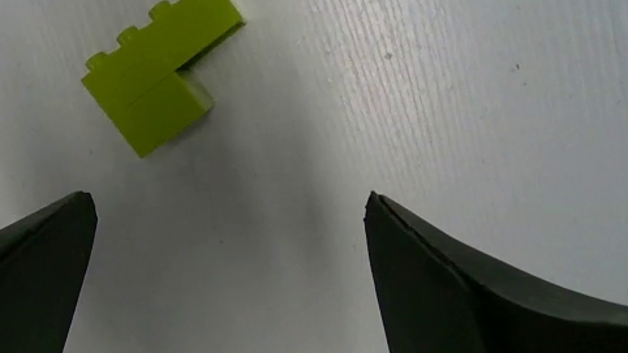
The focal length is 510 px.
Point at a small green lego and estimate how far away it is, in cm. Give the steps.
Position in the image: (141, 82)
Edge pixels: (109, 116), (238, 13)
Apparent size = √((238 − 109)² + (116 − 13)²) = 165 px
Physical size ≈ 6.3 cm
Depth = focal length × physical size ÷ apparent size = 510 × 6.3 ÷ 165 = 19.5 cm
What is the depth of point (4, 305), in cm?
9.6
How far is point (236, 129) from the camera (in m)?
0.23
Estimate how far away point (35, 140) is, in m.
0.23
